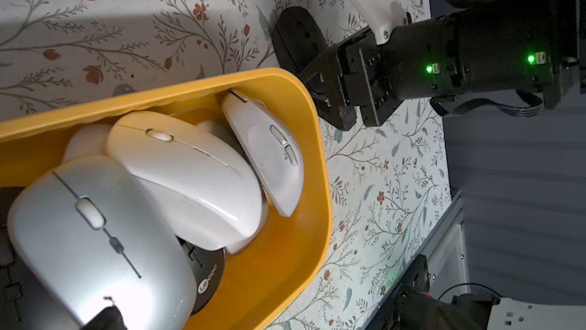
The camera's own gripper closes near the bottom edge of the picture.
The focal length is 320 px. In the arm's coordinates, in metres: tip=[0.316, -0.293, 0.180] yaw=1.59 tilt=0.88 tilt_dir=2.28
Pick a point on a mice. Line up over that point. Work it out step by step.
Mice: pixel (94, 240)
Spot straight below the gripper: (151, 254)
Offset right in the picture ≈ -0.026 m
Offset up in the picture ≈ 0.010 m
Picture right, in the arm's axes = (cos(yaw), sin(yaw)) = (cos(1.59), sin(1.59)) = (-0.019, 1.000)
Picture up, in the arm's axes = (-sin(yaw), cos(yaw)) = (-1.000, -0.019)
Move = offset right × picture right + offset up × picture up = -0.026 × (-0.019, 1.000) + 0.010 × (-1.000, -0.019) = (-0.010, -0.026) m
New position = tip + move = (0.316, -0.293) + (-0.010, -0.026) = (0.306, -0.319) m
Distance to move = √((-0.010)² + (-0.026)²) = 0.028 m
Lined up to begin with (within 0.02 m)? 0.028 ≥ 0.02, so no
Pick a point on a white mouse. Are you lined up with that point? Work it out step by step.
White mouse: pixel (199, 180)
Spot straight below the gripper: (151, 254)
Offset right in the picture ≈ 0.028 m
Offset up in the picture ≈ 0.032 m
Picture right, in the arm's axes = (cos(yaw), sin(yaw)) = (cos(1.59), sin(1.59)) = (-0.019, 1.000)
Picture up, in the arm's axes = (-sin(yaw), cos(yaw)) = (-1.000, -0.019)
Move = offset right × picture right + offset up × picture up = 0.028 × (-0.019, 1.000) + 0.032 × (-1.000, -0.019) = (-0.033, 0.027) m
New position = tip + move = (0.316, -0.293) + (-0.033, 0.027) = (0.283, -0.266) m
Distance to move = √((-0.033)² + 0.027²) = 0.043 m
Lined up (within 0.02 m)? 0.043 ≥ 0.02, so no
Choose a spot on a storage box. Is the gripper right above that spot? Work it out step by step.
Storage box: pixel (269, 264)
Spot straight below the gripper: (151, 254)
Offset right in the picture ≈ 0.122 m
Offset up in the picture ≈ -0.041 m
Picture right, in the arm's axes = (cos(yaw), sin(yaw)) = (cos(1.59), sin(1.59)) = (-0.019, 1.000)
Picture up, in the arm's axes = (-sin(yaw), cos(yaw)) = (-1.000, -0.019)
Move = offset right × picture right + offset up × picture up = 0.122 × (-0.019, 1.000) + (-0.041) × (-1.000, -0.019) = (0.039, 0.123) m
New position = tip + move = (0.316, -0.293) + (0.039, 0.123) = (0.355, -0.170) m
Distance to move = √(0.039² + 0.123²) = 0.129 m
Lined up (within 0.02 m)? 0.129 ≥ 0.02, so no
